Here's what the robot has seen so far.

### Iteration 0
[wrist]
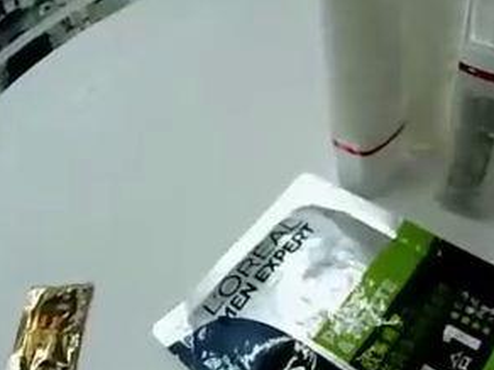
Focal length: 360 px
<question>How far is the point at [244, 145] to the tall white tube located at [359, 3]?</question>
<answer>0.140 m</answer>

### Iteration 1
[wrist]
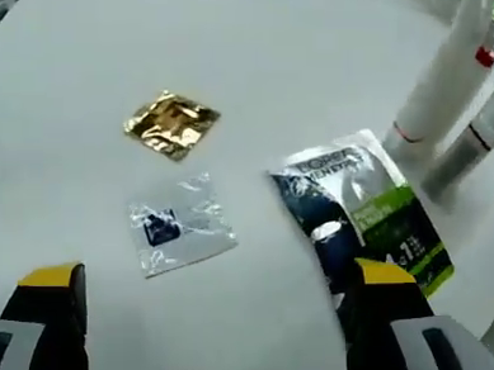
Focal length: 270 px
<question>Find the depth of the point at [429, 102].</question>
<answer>0.168 m</answer>
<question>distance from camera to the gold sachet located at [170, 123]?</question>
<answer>0.219 m</answer>
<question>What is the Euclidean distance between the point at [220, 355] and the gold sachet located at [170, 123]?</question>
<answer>0.183 m</answer>
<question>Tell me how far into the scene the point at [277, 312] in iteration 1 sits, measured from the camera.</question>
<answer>0.156 m</answer>
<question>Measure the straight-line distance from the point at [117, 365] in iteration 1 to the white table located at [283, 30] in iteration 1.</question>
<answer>0.409 m</answer>

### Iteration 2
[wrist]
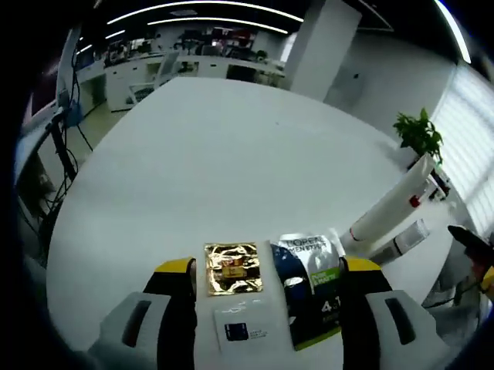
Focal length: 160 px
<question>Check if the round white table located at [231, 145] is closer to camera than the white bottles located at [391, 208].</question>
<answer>No</answer>

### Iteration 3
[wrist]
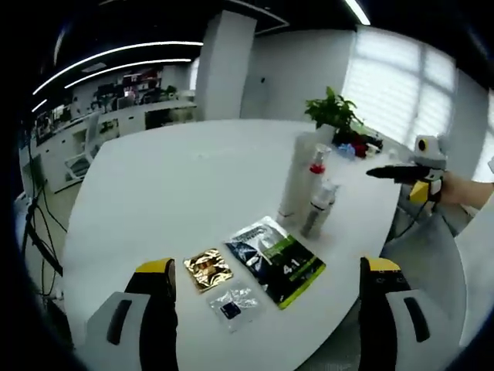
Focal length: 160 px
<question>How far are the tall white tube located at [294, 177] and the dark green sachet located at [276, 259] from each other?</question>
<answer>0.141 m</answer>
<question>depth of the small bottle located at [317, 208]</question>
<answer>0.268 m</answer>
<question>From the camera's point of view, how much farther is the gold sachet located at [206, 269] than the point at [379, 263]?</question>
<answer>0.149 m</answer>
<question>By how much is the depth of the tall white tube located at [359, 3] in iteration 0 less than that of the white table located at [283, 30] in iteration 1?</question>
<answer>0.216 m</answer>
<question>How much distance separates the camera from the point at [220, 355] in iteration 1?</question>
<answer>0.138 m</answer>
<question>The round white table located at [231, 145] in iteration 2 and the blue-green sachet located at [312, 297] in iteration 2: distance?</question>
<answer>0.303 m</answer>
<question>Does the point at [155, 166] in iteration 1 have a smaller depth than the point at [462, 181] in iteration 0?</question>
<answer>No</answer>
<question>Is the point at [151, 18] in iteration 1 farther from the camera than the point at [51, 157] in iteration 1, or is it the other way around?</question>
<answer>The point at [151, 18] in iteration 1</answer>
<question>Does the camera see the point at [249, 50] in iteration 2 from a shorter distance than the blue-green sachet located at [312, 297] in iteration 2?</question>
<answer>No</answer>
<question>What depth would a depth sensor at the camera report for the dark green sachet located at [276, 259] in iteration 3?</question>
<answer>0.258 m</answer>
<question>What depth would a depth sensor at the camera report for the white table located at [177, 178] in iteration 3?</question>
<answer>0.414 m</answer>
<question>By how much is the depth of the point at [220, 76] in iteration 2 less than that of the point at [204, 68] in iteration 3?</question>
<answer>0.386 m</answer>
